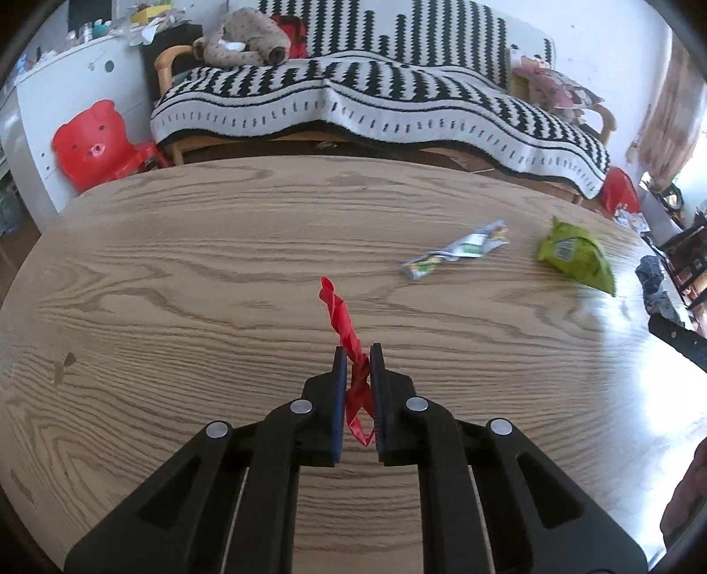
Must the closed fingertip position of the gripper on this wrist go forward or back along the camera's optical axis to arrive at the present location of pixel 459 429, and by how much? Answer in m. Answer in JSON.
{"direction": "back", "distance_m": 0.063}

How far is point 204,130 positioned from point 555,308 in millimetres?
938

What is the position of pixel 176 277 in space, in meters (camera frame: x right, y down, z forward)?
(-0.138, -0.006, 0.179)

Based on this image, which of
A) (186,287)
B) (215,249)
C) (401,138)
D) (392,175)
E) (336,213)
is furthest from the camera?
(401,138)

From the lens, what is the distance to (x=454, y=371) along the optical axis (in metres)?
0.15

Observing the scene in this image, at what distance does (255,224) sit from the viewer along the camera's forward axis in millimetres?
218

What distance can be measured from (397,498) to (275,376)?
0.10m

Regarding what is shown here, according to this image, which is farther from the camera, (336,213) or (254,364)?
(336,213)

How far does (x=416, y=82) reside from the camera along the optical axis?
59.2 cm

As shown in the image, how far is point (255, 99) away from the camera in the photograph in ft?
1.94

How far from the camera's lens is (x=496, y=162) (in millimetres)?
685

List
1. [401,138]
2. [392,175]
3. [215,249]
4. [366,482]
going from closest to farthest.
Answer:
[366,482] → [215,249] → [392,175] → [401,138]

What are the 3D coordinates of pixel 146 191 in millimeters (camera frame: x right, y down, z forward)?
(-261, -118, 251)

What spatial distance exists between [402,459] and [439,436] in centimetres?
1.2

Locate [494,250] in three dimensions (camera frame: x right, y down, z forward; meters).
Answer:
(0.127, -0.032, 0.221)

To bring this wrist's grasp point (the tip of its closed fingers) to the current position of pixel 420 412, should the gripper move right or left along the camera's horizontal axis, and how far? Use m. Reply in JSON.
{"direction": "right", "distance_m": 0.019}

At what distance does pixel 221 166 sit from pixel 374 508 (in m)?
0.36

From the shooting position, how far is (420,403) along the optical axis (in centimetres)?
7.6

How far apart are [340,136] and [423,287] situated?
2.104 feet

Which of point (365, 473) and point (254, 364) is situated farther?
point (254, 364)

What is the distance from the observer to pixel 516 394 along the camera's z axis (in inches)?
5.63

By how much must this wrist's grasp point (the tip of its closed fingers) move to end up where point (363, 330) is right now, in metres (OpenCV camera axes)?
(0.006, -0.007, 0.036)

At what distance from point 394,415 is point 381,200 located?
21.2cm

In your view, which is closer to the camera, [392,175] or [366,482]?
[366,482]

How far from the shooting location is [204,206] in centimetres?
23.2

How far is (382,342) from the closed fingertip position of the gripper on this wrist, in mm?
36

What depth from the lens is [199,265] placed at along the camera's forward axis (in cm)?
18.8
